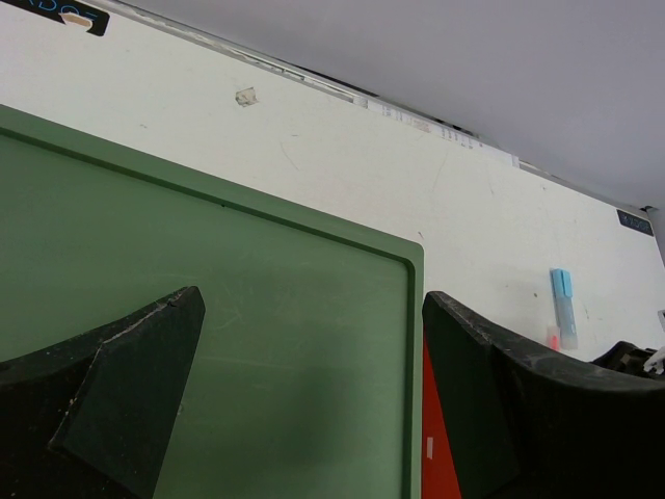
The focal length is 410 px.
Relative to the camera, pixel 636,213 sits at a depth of 79.7cm.
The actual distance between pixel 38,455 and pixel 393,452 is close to 13.4cm.
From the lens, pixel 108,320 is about 13.9cm away.
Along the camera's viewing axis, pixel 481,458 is 9.4cm out.
